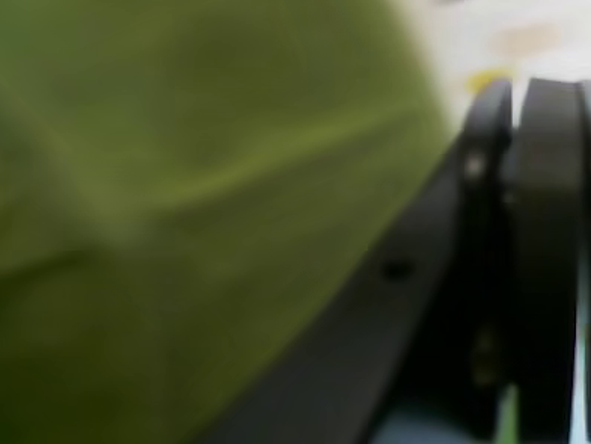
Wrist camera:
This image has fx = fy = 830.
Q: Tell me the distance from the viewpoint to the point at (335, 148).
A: about 193 mm
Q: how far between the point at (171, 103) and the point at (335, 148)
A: about 38 mm
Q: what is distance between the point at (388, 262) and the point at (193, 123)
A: about 122 mm
